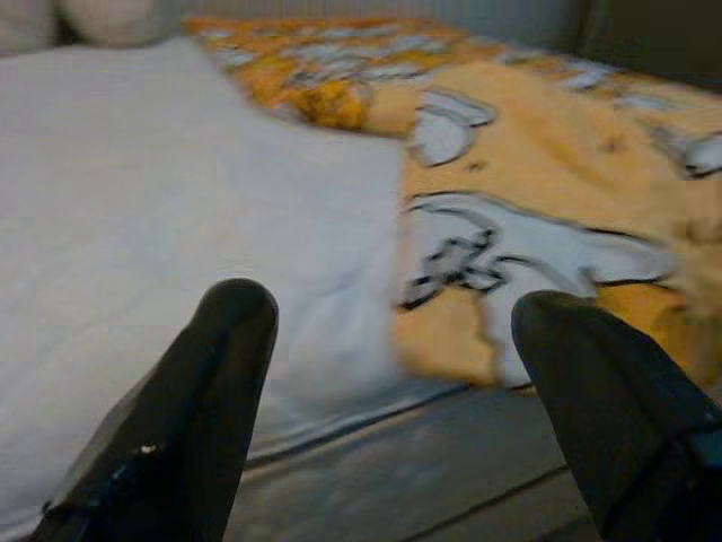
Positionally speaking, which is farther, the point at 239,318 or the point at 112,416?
the point at 239,318

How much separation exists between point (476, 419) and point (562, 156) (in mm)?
304

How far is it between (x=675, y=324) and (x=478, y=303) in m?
0.18

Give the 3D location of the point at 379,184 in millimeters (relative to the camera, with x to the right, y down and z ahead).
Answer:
(17, -98, 514)

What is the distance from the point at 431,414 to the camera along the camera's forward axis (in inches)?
15.45

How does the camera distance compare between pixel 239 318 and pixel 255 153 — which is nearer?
pixel 239 318

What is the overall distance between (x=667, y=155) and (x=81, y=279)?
59.4 cm

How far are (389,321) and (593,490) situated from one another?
0.995ft

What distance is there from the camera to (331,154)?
1.900 ft

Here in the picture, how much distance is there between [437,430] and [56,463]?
0.28 meters

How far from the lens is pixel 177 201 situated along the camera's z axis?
0.48 metres

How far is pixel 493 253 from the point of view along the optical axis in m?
0.41

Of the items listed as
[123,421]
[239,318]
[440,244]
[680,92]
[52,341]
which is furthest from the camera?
[680,92]

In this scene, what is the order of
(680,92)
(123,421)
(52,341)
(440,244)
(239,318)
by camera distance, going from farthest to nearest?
(680,92)
(440,244)
(52,341)
(239,318)
(123,421)

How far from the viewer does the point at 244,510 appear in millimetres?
355

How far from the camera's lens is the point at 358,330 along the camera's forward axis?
0.37 metres

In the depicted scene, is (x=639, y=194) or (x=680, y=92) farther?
(x=680, y=92)

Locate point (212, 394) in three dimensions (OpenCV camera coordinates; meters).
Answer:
(-0.022, 0.018, 0.068)

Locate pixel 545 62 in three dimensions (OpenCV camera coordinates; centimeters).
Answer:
(38.4, -44.6, 96.9)

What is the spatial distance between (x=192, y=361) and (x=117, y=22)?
3.984 feet

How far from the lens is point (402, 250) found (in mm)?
414

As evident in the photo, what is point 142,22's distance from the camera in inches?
40.80

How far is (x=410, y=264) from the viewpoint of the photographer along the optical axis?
1.300ft
